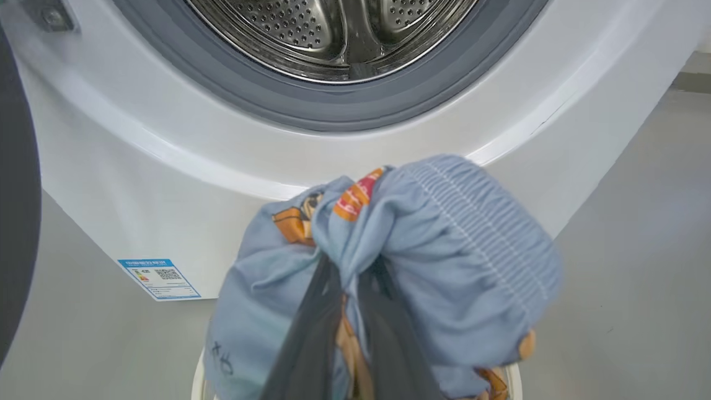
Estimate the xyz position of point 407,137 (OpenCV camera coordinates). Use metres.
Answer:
(0.049, -0.058, 0.289)

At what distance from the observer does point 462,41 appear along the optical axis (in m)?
0.24

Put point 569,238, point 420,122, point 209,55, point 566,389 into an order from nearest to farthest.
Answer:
point 209,55
point 420,122
point 566,389
point 569,238

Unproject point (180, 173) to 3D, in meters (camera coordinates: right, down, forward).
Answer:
(-0.155, -0.023, 0.275)

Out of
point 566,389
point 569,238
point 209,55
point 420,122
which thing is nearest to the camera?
point 209,55

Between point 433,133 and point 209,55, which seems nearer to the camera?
point 209,55

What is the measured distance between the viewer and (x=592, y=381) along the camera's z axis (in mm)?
387

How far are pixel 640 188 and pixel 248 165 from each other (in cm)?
82.6

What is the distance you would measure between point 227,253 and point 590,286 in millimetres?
551

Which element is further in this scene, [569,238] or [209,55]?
[569,238]

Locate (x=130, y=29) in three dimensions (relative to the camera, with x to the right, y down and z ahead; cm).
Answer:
(-15.2, -11.5, 20.3)

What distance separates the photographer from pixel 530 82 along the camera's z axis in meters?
0.26

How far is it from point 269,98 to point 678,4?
12.27 inches

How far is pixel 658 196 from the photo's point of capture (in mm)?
641

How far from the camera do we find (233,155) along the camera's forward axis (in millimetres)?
286

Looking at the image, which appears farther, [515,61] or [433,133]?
[433,133]

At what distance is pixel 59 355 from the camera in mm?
406

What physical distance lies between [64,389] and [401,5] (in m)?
0.73

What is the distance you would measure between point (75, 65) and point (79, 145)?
0.07m

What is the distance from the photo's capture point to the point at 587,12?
0.715 ft

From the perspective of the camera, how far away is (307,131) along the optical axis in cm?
28.0

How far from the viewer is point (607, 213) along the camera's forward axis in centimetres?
60.7

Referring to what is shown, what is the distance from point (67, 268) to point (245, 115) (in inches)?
19.52
